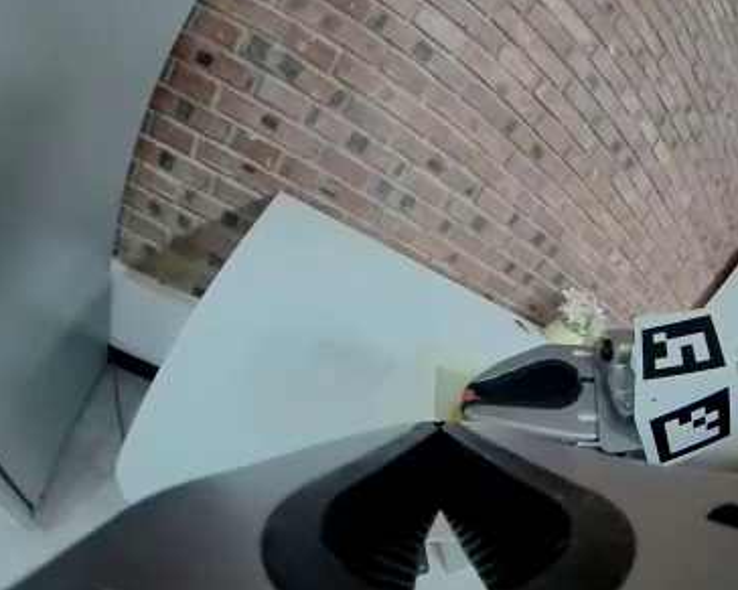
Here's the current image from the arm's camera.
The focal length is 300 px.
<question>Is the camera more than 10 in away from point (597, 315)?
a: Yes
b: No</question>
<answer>a</answer>
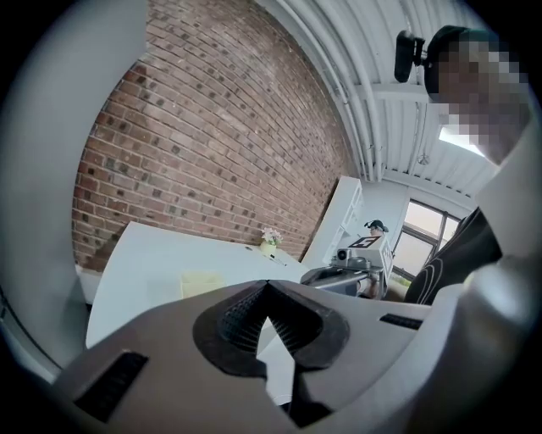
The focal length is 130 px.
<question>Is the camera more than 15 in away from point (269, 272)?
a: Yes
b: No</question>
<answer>a</answer>
